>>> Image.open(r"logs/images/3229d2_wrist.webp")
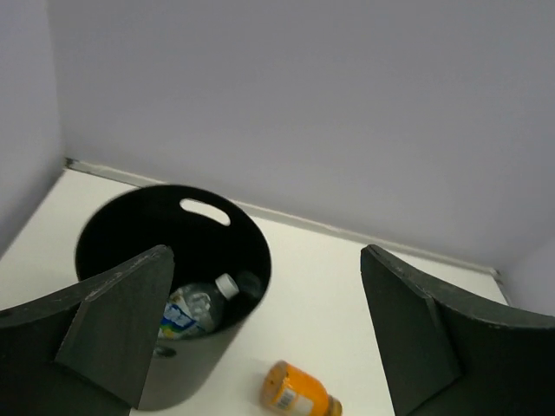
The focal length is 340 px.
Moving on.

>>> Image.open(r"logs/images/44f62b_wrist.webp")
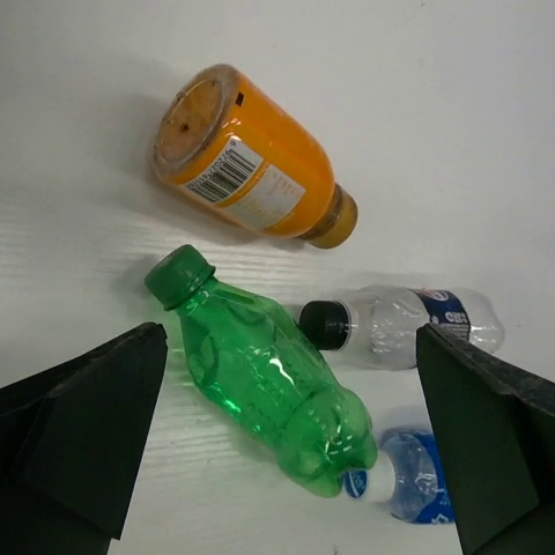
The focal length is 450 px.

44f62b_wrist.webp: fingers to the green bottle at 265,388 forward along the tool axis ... 0.022 m.
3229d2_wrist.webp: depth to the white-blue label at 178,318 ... 0.417 m.
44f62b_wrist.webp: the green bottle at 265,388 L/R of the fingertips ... Left.
